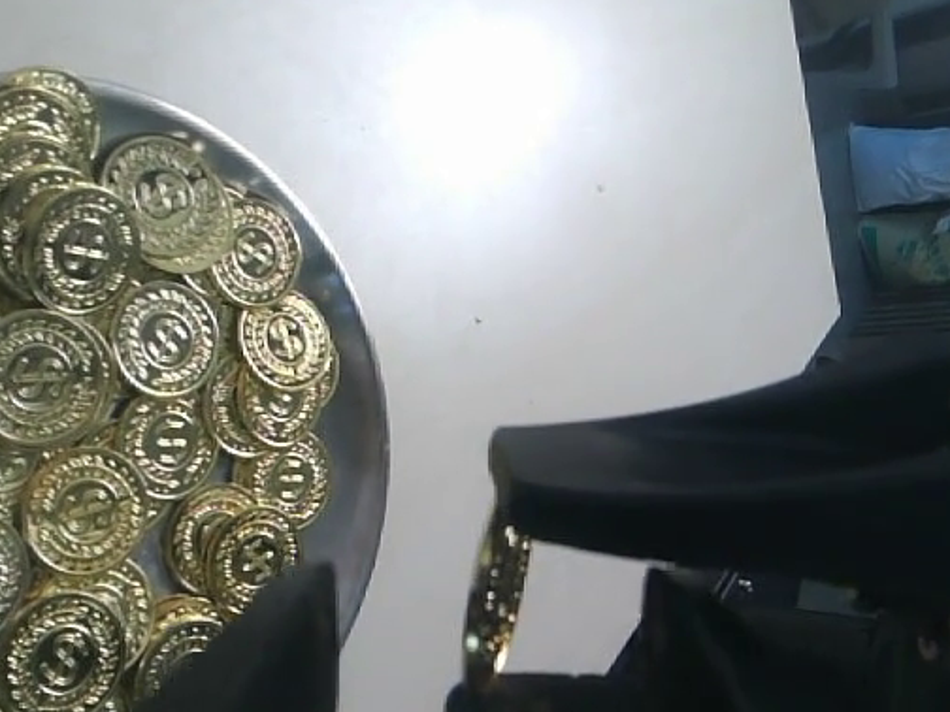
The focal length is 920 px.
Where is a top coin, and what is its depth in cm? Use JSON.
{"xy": [161, 176], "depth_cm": 26.4}
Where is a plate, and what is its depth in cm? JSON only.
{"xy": [353, 426], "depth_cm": 32.4}
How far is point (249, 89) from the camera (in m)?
0.307
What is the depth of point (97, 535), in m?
0.251
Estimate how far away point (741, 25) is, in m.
0.677
